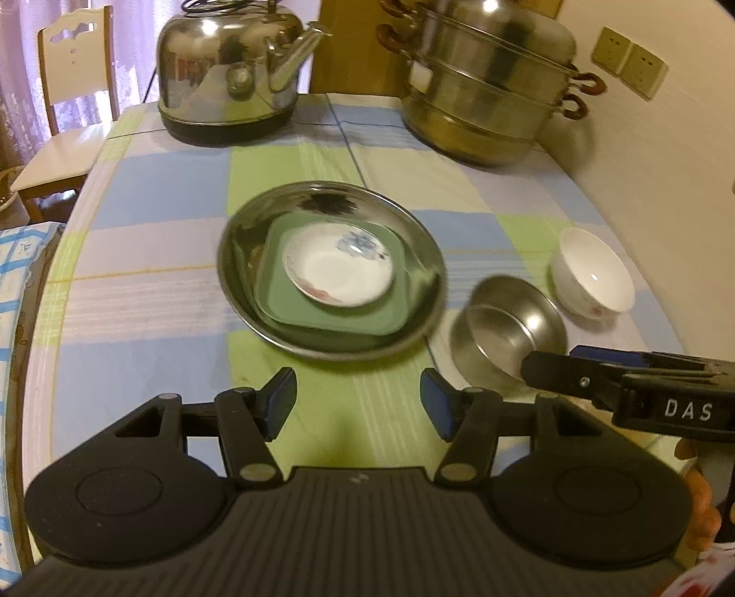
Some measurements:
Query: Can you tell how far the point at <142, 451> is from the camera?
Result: Looks like 2in.
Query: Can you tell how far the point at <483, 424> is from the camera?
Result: Looks like 3in.
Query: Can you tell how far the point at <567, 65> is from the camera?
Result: Looks like 14in.
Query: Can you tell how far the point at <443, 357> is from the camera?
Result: Looks like 12in.
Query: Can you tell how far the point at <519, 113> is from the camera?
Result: Looks like 17in.
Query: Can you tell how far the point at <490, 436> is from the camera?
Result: Looks like 3in.
